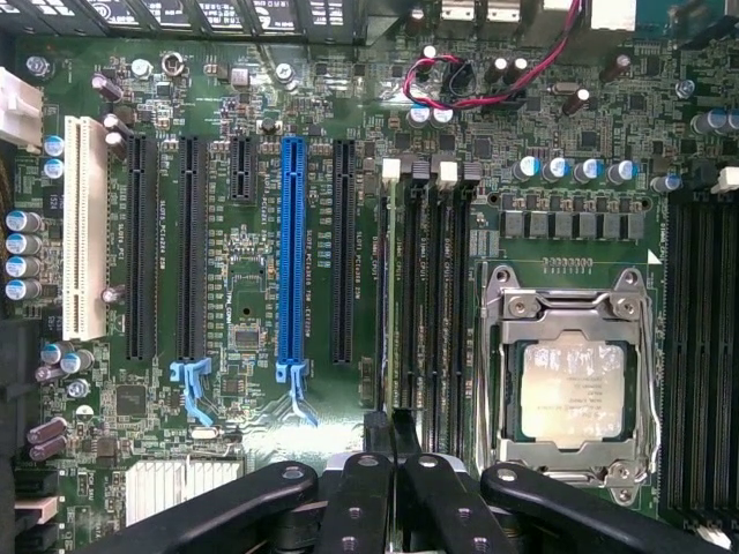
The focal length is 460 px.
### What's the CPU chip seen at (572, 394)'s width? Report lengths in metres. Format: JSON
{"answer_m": 0.044}

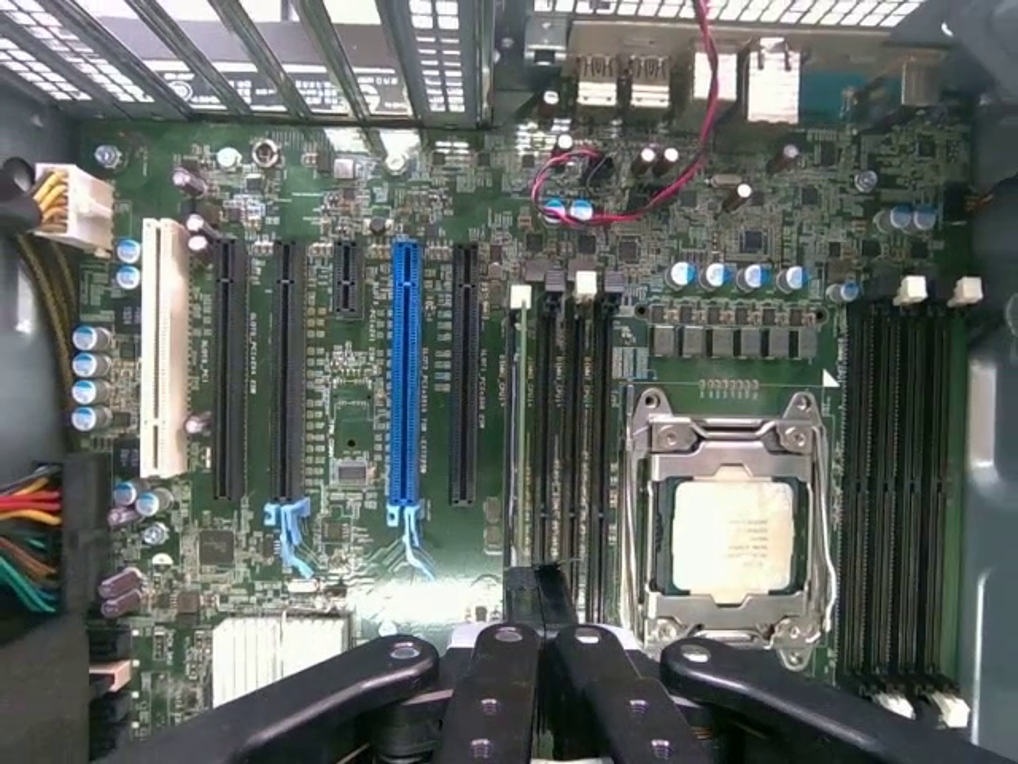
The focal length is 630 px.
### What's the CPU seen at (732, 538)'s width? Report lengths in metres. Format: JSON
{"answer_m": 0.044}

